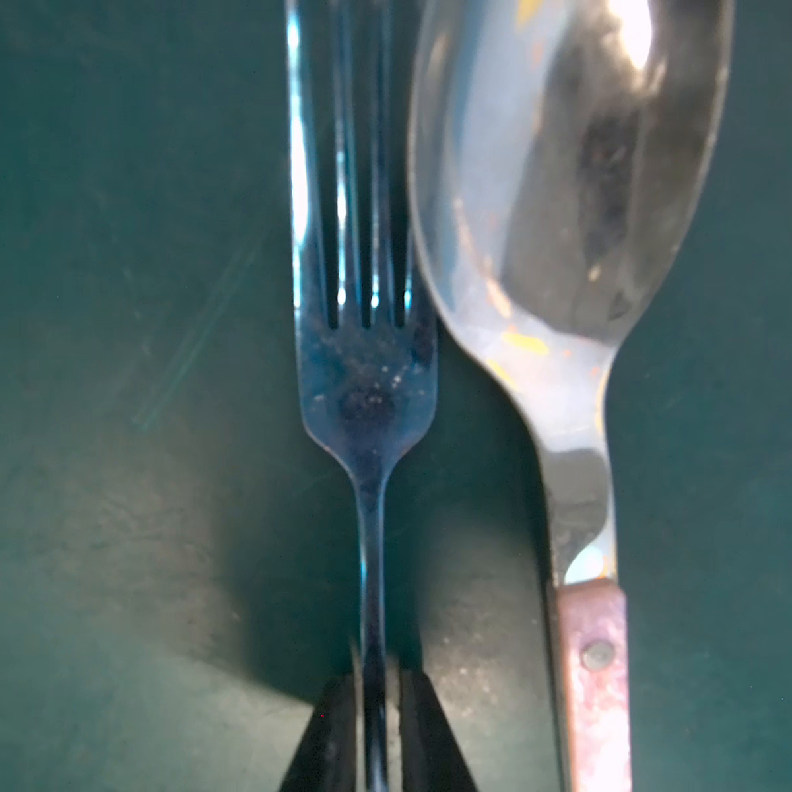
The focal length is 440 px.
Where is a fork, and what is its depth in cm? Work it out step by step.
Location: (363, 339)
Opposite edges: (300, 397), (435, 390)
Apparent size = √((435 − 300)² + (397 − 390)²) = 135 px
Real size ≈ 2.4 cm
Depth = focal length × real size ÷ apparent size = 440 × 2.4 ÷ 135 = 7.8 cm
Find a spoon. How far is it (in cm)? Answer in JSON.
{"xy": [565, 103], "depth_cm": 6.5}
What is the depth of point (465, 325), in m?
0.072
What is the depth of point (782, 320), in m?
0.080
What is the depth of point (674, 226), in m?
0.070
